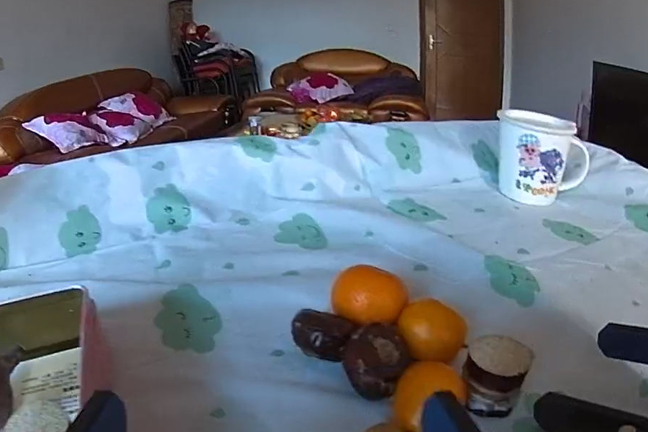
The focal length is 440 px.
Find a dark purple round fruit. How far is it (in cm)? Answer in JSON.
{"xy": [321, 334], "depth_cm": 22.9}
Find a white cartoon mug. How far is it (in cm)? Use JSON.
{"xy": [537, 143], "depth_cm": 39.8}
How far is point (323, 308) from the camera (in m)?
0.288
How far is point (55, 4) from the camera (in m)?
2.552
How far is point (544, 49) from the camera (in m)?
2.777
